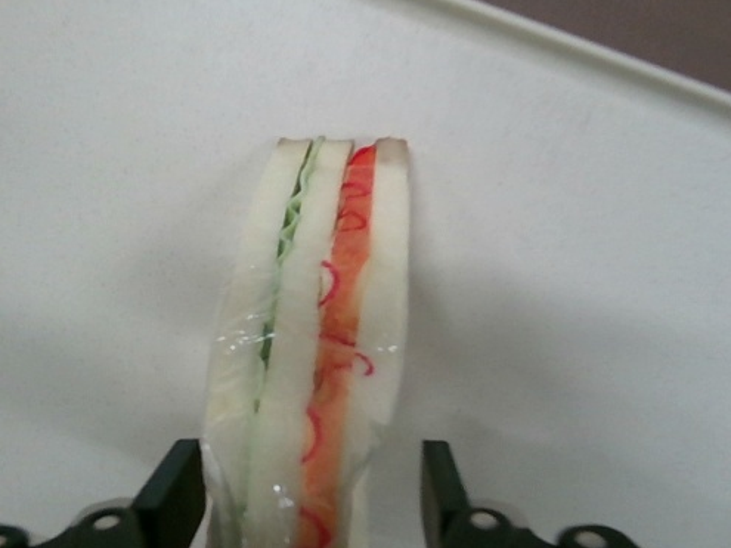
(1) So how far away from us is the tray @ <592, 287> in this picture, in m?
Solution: Looks like 0.214 m.
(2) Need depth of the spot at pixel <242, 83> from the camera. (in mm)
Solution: Close to 202 mm.
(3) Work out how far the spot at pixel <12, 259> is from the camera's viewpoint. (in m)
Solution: Estimated at 0.214 m.
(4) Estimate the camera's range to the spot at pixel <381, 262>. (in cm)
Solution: 15.9 cm, roughly.
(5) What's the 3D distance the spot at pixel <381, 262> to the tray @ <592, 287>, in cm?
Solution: Straight line: 9.7 cm.
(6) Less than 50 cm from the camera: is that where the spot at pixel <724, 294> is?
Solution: yes
